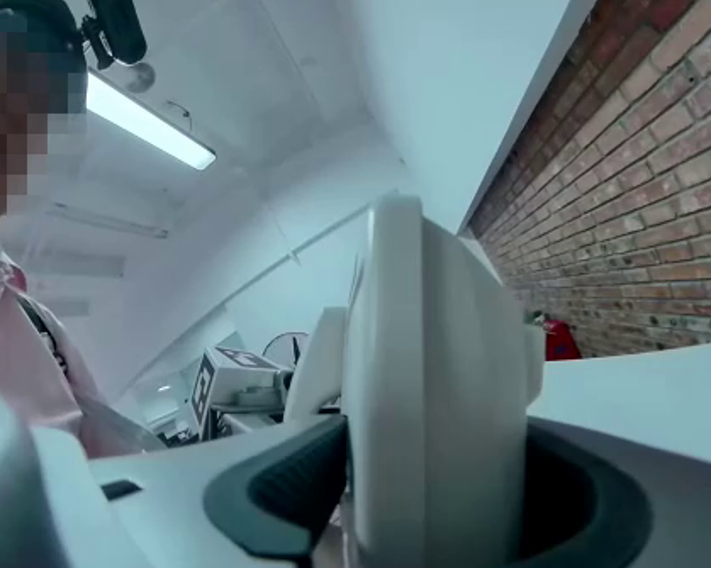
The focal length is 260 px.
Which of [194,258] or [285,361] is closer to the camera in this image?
[285,361]

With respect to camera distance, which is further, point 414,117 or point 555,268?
point 414,117

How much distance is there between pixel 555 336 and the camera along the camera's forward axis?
3.693 ft

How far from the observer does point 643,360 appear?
0.943ft

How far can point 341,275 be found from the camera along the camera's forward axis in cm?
246.9

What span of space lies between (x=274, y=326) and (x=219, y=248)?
1.11 metres

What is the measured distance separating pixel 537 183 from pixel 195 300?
341.9cm

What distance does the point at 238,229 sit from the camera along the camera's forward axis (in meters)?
2.82

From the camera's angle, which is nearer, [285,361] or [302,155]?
[285,361]

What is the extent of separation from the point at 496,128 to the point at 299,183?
2.28 metres

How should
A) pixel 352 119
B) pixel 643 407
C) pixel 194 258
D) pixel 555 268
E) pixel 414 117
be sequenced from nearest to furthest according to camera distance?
1. pixel 643 407
2. pixel 555 268
3. pixel 414 117
4. pixel 352 119
5. pixel 194 258

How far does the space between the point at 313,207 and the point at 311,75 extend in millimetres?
1209

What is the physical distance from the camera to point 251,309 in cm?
272.4

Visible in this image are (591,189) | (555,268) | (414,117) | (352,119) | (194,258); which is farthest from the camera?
(194,258)

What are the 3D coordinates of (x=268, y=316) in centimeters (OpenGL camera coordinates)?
(-89.5, -32.5, -266.3)

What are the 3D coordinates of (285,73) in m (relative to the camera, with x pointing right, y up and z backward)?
(-0.662, 1.723, -1.833)

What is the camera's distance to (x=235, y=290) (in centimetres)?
277.9

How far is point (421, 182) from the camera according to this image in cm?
212.0

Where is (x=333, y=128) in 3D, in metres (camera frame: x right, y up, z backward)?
(-0.299, 1.682, -2.598)

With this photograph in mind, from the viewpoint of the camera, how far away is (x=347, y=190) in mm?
2503

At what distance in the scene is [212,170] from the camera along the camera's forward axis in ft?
8.31

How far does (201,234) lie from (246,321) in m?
1.21

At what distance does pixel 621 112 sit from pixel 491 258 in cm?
165.1
